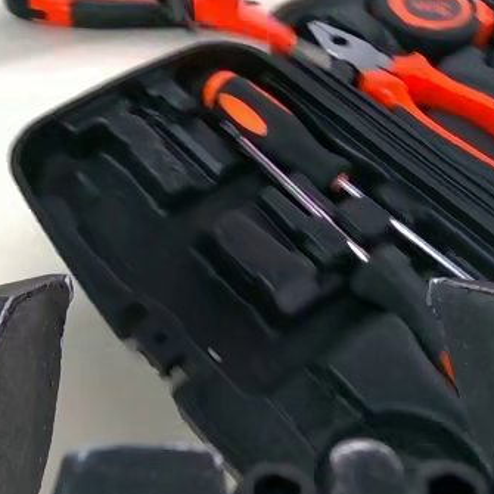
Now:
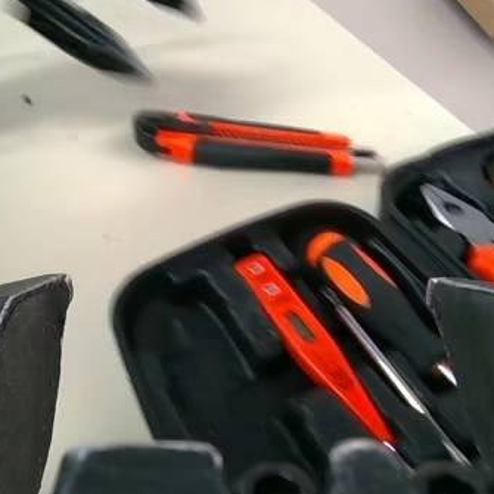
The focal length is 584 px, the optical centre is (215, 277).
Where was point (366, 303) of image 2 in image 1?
[265, 132]
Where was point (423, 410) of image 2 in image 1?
[327, 218]
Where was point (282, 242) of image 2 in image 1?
[177, 85]
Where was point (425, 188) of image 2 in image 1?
[312, 24]
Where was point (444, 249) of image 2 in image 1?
[337, 77]
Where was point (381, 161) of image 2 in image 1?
[267, 5]
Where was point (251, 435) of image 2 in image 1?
[168, 267]
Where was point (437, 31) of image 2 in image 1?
out of view
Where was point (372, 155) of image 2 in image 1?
out of view
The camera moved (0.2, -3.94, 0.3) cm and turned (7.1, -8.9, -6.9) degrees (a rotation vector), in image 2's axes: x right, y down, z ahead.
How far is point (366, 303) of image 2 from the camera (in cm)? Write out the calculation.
In image 1: (265, 132)
Lens distortion: small
With the camera's turn undone = (265, 132) rotated by (-7.1, 8.9, 6.9) degrees = (369, 216)
Disparity in y = 216 − 303 = -87 px
Pixels from centre = 216 − 277 = -61 px
Depth = (focal length × move down − pixels from centre × move ahead) / disparity = (584 × (-3.94) − (-61) × 0.3) / (-87) = (-2300.96 − (-18.3)) / (-87) = -2282.66 / (-87) = 26.2 cm
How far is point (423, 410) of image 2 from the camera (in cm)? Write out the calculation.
In image 1: (327, 218)
Lens distortion: small
With the camera's turn undone = (327, 218) rotated by (-7.1, 8.9, 6.9) degrees = (426, 310)
Disparity in y = 310 − 410 = -100 px
Pixels from centre = 310 − 277 = 33 px
Depth = (focal length × move down − pixels from centre × move ahead) / disparity = (584 × (-3.94) − 33 × 0.3) / (-100) = (-2300.96 − 9.9) / (-100) = -2310.86 / (-100) = 23.1 cm
